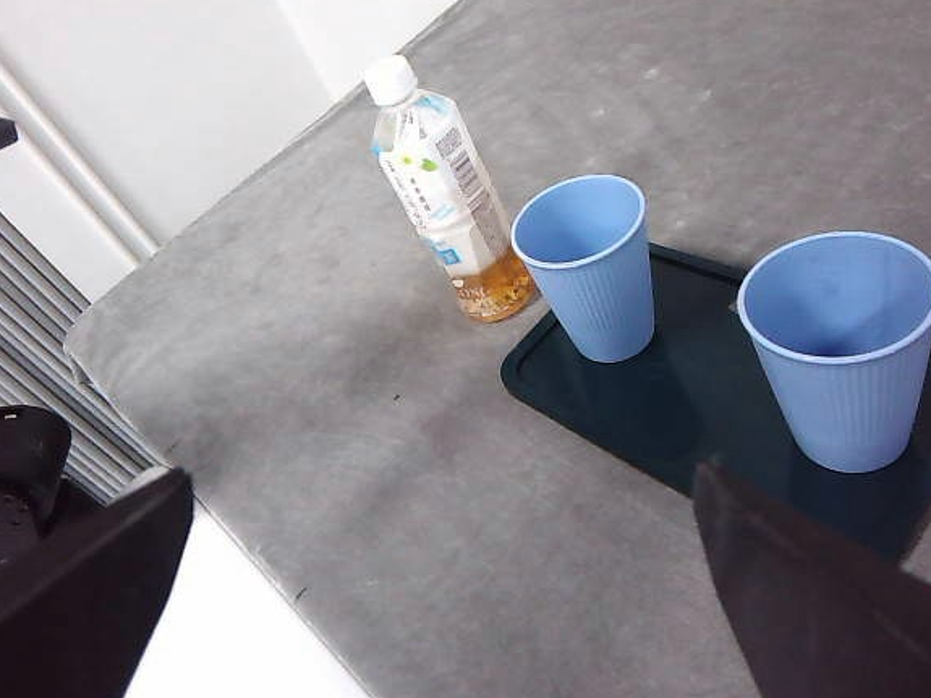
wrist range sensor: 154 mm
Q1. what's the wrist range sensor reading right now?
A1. The wrist range sensor reads 154 mm.

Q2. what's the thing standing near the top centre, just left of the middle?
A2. It's a plastic drink bottle with a white cap and some amber liquid in it.

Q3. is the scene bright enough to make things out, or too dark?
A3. It's brightly lit, and the objects are easy to make out.

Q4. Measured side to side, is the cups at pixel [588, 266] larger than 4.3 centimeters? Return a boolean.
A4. true

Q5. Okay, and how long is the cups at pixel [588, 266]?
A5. 12.1 centimeters

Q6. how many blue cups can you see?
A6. Two blue cups

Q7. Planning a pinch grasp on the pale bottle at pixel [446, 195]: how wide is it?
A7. 6.3 centimeters

